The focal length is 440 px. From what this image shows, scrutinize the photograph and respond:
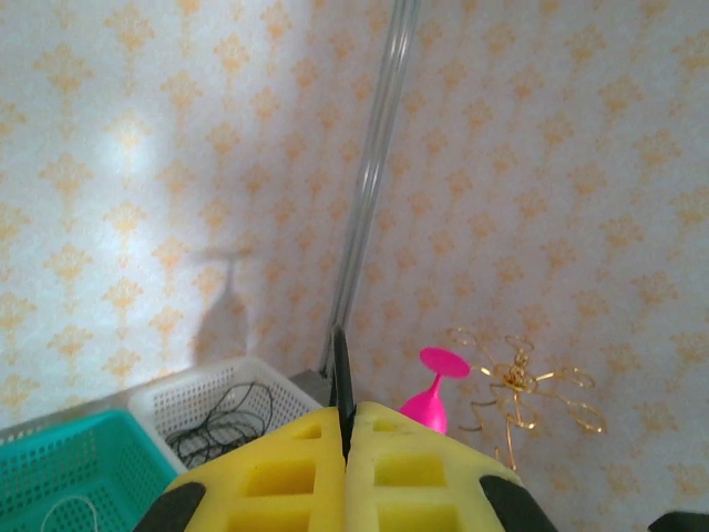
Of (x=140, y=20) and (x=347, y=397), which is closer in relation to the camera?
(x=347, y=397)

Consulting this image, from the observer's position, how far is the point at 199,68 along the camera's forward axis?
0.613 meters

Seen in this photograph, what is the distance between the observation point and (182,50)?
58.7 cm

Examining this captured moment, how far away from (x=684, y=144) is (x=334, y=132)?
0.553 m

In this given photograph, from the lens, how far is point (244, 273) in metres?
0.817

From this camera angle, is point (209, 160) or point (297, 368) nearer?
point (209, 160)

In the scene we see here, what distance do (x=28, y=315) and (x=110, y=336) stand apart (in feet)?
0.394

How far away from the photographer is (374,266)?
3.210 feet

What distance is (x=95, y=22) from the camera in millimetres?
507

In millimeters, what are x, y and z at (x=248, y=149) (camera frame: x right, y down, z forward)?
(-166, -195, 720)

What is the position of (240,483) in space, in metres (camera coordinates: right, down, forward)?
(-0.016, 0.031, 0.063)

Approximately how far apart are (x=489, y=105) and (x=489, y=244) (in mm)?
243

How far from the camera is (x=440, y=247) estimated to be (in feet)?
2.823

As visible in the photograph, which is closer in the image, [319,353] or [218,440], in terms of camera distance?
[218,440]

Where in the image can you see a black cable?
(340, 378)

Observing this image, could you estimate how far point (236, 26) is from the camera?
626 millimetres

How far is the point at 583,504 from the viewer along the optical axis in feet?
2.398

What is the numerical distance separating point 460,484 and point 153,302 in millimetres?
724
